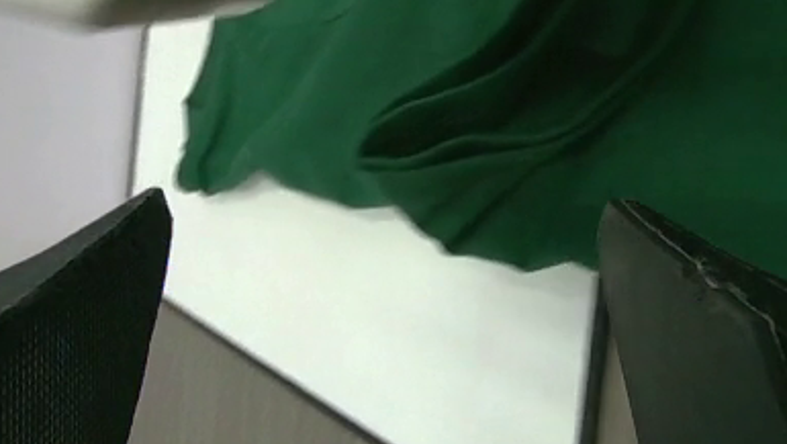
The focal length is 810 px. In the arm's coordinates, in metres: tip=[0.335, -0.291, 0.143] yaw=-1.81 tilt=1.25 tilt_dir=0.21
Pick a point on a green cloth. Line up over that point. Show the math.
Green cloth: at (745, 9)
Spot straight below the gripper: (707, 214)
Gap right in the image ≈ 0.011 m
Gap up in the image ≈ 0.054 m
Image right, in the arm's axes = (cos(yaw), sin(yaw)) = (cos(-1.81), sin(-1.81)) = (-0.237, -0.972)
Image up, in the arm's axes = (-sin(yaw), cos(yaw)) = (0.972, -0.237)
Move = gap right × image right + gap up × image up = 0.011 × (-0.237, -0.972) + 0.054 × (0.972, -0.237) = (0.050, -0.023) m
New position = tip + move = (0.335, -0.291) + (0.050, -0.023) = (0.385, -0.314) m
Length of the move = √(0.050² + (-0.023)²) = 0.055 m
Lined up already (within 0.02 m)? 0.055 ≥ 0.02, so no
